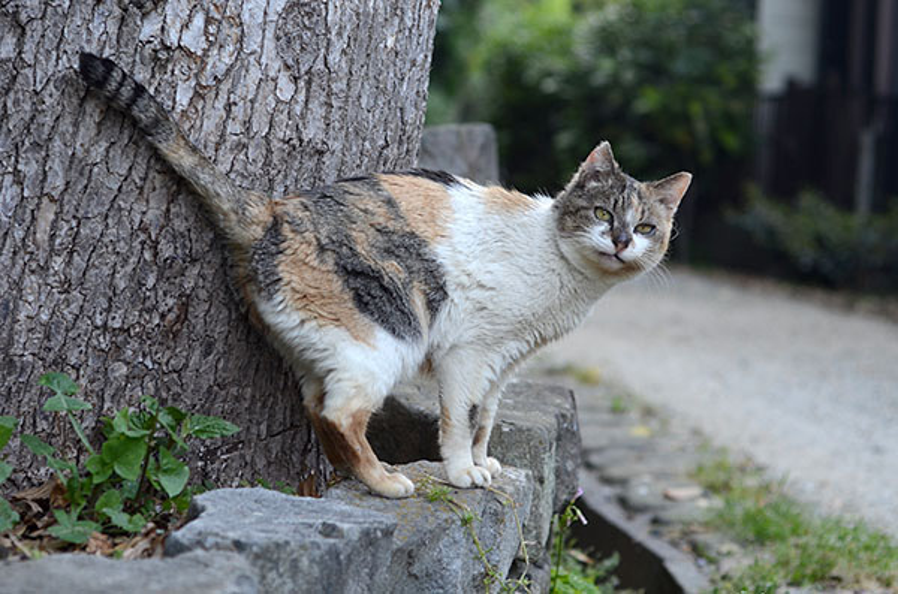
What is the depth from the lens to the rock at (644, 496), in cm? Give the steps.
Opposite edges: (620, 499), (667, 499)
Actual size parallel to the image plane ≈ 23.9 cm
Size in pixels = 667 - 620 = 47 px
Focal length ≈ 1050 px
Depth = focal length · actual size / size in pixels = 1050 · 23.9 / 47 = 533.9 cm
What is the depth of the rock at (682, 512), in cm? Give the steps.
Opposite edges: (656, 513), (709, 510)
Actual size parallel to the image plane ≈ 25.7 cm
Size in pixels = √((709 - 656)² + (513 - 510)²) = 53 px
Depth = focal length · actual size / size in pixels = 1050 · 25.7 / 53 = 509.2 cm
